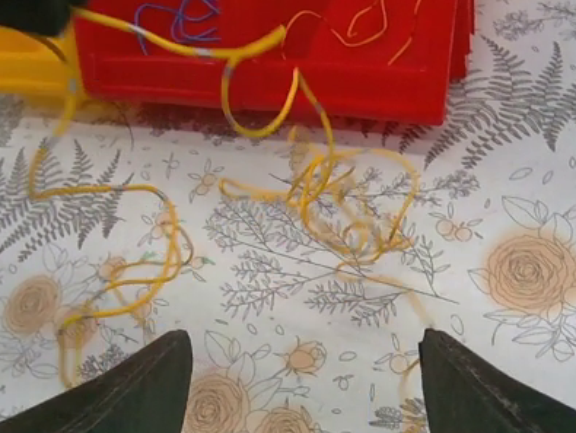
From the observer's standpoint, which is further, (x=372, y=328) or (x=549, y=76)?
(x=549, y=76)

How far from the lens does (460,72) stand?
0.334 metres

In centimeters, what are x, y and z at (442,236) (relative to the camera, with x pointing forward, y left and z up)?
(29.4, -8.0, -1.1)

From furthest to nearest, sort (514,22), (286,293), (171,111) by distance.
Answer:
(171,111) → (514,22) → (286,293)

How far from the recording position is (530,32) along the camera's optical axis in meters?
0.348

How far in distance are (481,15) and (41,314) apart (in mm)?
330

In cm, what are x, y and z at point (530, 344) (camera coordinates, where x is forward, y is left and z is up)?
(25.2, -11.0, -5.8)

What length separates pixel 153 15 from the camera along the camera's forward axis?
0.431 m

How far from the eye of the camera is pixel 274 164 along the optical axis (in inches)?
13.97

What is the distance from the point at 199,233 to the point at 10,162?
0.183 metres

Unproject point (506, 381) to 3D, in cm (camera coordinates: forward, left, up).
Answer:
(10.2, -4.0, -3.0)

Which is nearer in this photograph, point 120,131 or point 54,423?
point 54,423

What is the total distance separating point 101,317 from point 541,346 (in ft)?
0.786

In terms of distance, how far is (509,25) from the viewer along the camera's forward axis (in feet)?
1.169

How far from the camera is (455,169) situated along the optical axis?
1.028 feet

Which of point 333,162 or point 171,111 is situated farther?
point 171,111

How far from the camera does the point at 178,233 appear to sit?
350 mm

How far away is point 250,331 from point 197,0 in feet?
0.910

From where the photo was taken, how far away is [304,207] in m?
0.331

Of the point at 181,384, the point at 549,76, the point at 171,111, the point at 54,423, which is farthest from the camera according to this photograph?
the point at 171,111

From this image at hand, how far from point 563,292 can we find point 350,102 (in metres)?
0.147

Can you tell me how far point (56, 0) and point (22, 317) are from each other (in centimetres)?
28.7

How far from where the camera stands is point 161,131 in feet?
1.318
